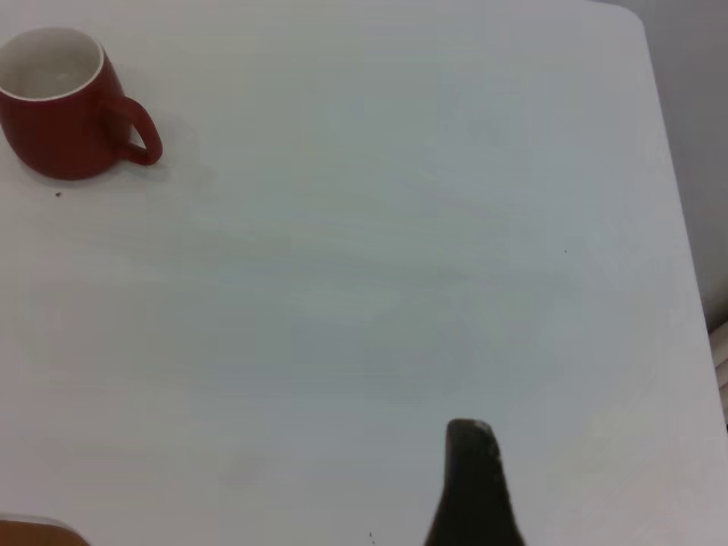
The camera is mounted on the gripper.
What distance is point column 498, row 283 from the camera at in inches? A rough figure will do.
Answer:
21 inches
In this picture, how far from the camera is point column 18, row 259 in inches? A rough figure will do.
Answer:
20 inches
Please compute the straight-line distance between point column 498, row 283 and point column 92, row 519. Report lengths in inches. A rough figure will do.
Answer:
13 inches
